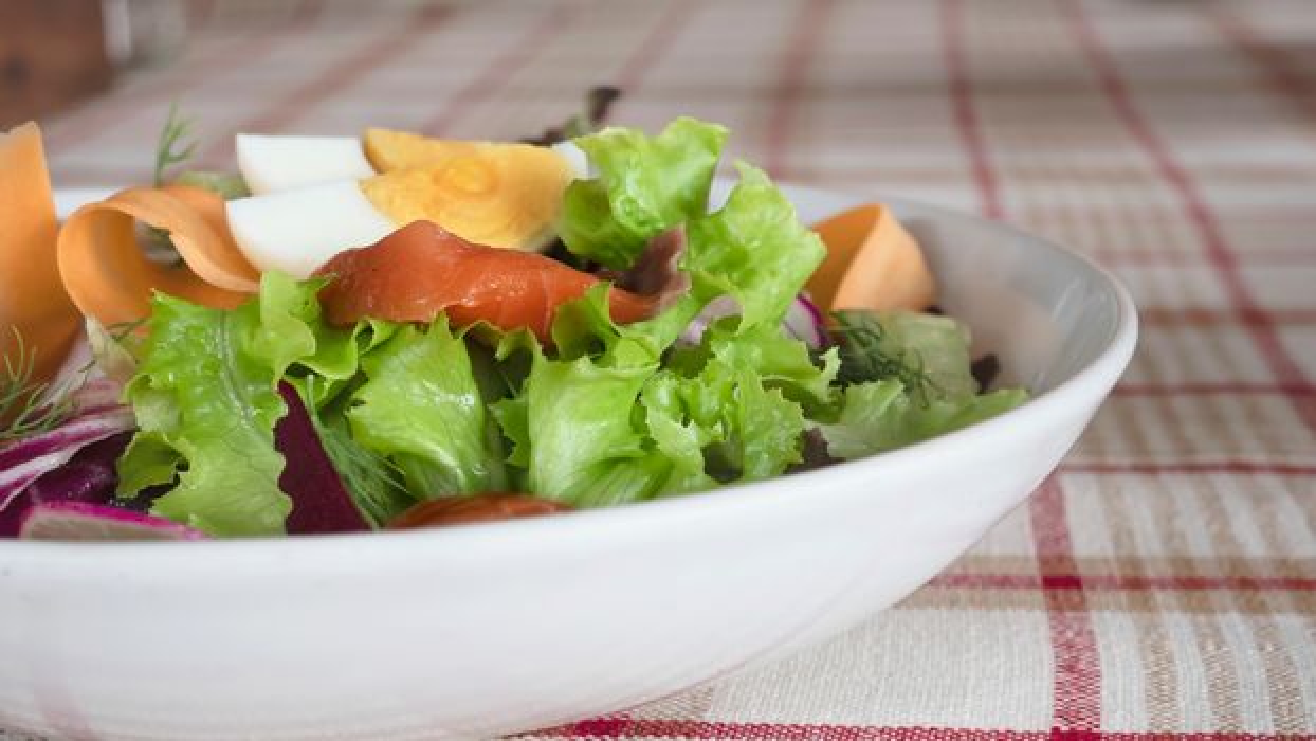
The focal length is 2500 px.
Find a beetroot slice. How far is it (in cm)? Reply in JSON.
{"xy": [312, 475], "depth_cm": 32.6}
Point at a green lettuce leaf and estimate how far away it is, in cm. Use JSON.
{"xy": [218, 407], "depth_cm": 33.6}
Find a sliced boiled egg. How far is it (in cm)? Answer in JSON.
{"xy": [407, 197], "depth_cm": 39.6}
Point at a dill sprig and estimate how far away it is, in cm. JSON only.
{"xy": [876, 356], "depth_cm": 39.4}
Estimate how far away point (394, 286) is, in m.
0.338
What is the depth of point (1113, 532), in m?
0.420
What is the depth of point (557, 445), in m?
0.332
